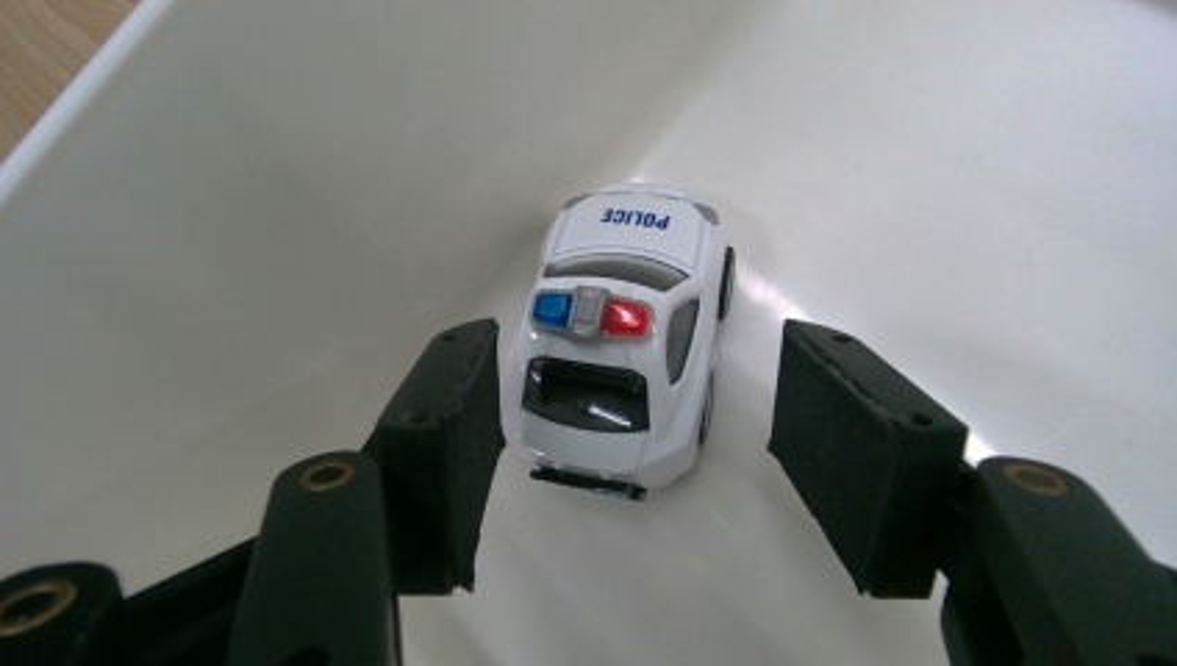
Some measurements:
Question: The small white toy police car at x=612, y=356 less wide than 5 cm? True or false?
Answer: True.

